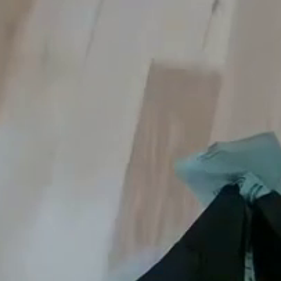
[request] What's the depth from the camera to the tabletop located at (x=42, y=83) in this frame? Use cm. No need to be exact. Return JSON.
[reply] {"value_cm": 30}
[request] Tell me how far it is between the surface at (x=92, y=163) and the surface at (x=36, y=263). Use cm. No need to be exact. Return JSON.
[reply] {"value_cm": 6}
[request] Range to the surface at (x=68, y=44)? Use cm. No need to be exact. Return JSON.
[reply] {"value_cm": 30}
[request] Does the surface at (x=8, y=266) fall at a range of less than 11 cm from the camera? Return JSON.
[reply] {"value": false}
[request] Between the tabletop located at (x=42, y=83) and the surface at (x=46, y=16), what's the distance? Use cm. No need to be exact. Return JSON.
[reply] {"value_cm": 5}
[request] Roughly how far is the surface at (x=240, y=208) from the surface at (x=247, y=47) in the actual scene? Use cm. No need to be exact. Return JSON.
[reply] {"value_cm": 22}
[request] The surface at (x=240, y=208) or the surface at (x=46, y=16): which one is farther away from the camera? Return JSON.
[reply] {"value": "surface at (x=46, y=16)"}
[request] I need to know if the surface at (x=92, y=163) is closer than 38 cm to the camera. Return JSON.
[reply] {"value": true}
